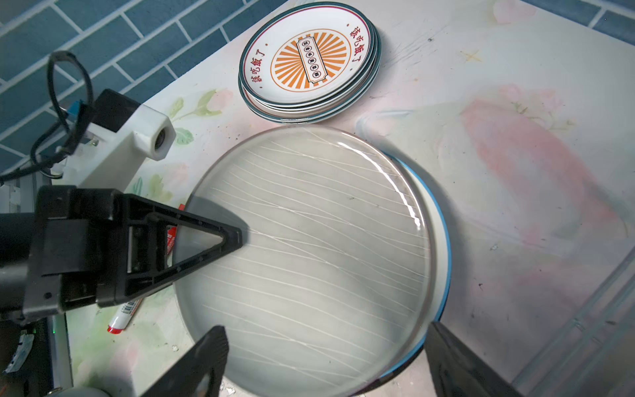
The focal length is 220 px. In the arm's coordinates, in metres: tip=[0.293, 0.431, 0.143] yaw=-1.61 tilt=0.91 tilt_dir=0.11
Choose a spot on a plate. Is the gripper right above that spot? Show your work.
Plate: at (318, 40)
Spot straight below the gripper: (341, 328)
Error right in the image ≈ -0.017 m
Error up in the image ≈ 0.339 m
Image right, in the arm's axes = (cos(yaw), sin(yaw)) = (cos(-1.61), sin(-1.61)) = (-0.039, -0.999)
Image up, in the arm's axes = (-sin(yaw), cos(yaw)) = (0.999, -0.039)
Move = error right · image right + error up · image up = -0.017 · (-0.039, -0.999) + 0.339 · (0.999, -0.039) = (0.339, 0.004) m
Goal = tip + move = (0.293, 0.431) + (0.339, 0.004) = (0.632, 0.435) m
Distance to move = √(0.339² + 0.004²) = 0.339 m
Lined up (within 0.02 m)? 0.339 ≥ 0.02, so no
